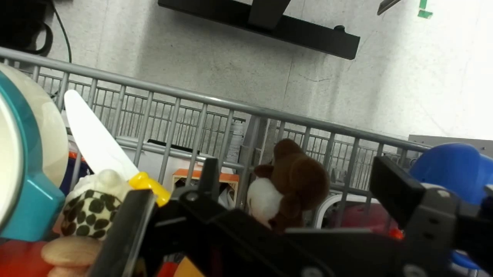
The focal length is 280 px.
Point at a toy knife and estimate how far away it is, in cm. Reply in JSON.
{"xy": [105, 156], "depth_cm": 20.2}
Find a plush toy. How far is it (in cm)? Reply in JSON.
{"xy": [297, 174], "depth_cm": 17.6}
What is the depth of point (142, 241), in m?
0.090
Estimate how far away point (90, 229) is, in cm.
17.9
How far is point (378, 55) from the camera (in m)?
0.974
